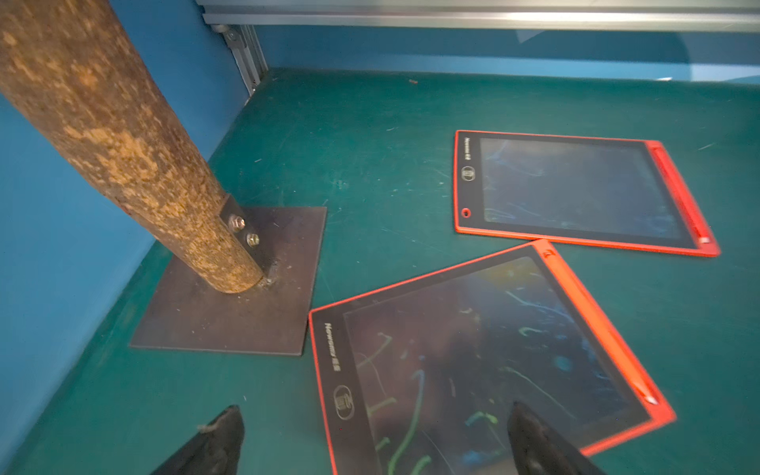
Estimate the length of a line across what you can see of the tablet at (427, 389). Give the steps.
True span ~ 22.0 cm
Opposite edges: (324, 421), (616, 331)
Apparent span = sqrt((616 - 324)**2 + (421 - 331)**2) = 306 px
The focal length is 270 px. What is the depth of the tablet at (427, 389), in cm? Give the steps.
Distance = focal length * true span / apparent span = 270 * 22.0 / 306 = 19.4 cm
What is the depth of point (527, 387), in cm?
18.2
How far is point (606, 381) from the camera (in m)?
0.182
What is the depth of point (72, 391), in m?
0.201
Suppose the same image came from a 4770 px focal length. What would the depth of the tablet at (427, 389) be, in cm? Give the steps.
Distance = focal length * true span / apparent span = 4770 * 22.0 / 306 = 342.9 cm
